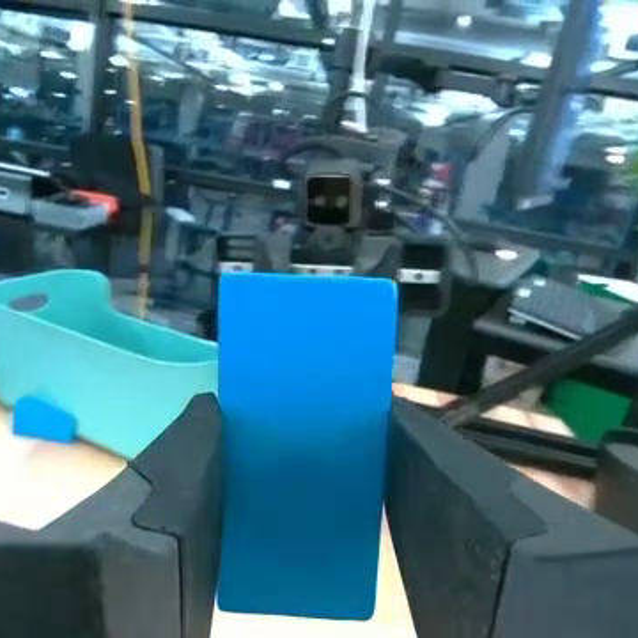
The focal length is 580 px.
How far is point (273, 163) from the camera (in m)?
3.394
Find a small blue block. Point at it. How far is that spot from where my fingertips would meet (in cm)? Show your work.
Where the fingertips would meet: pixel (308, 425), depth ≈ 11.0 cm
Small blue block: pixel (43, 422), depth ≈ 55.1 cm
Ahead = object depth - fingertip depth = 55.1 - 11.0 = 44.1 cm
Right of the fingertips ≈ -21.4 cm
Down from the fingertips ≈ 7.5 cm
Total distance = √(ahead² + right² + down²) = √(44.1² + (-21.4)² + 7.5²) = 49.6 cm
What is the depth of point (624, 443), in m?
0.564
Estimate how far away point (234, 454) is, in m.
0.098
